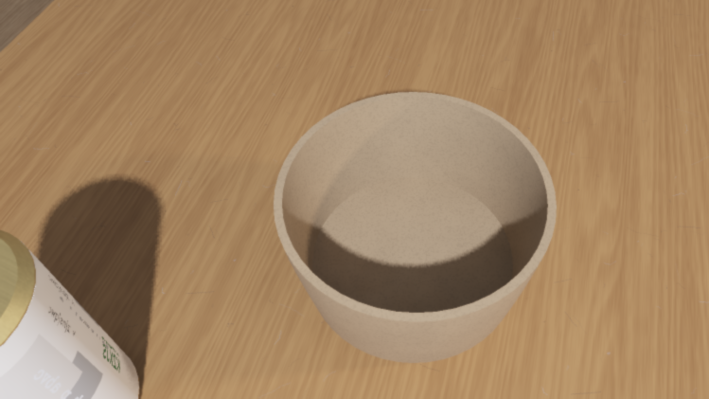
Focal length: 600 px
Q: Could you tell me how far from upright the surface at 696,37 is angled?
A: 90°
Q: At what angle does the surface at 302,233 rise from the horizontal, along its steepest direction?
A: 83°
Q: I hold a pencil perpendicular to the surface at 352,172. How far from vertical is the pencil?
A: 82°
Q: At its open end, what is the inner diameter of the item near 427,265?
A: 13.4 centimeters
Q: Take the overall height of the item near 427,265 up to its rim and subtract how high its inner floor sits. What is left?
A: 6.6 centimeters
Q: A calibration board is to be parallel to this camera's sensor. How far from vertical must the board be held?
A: 54°
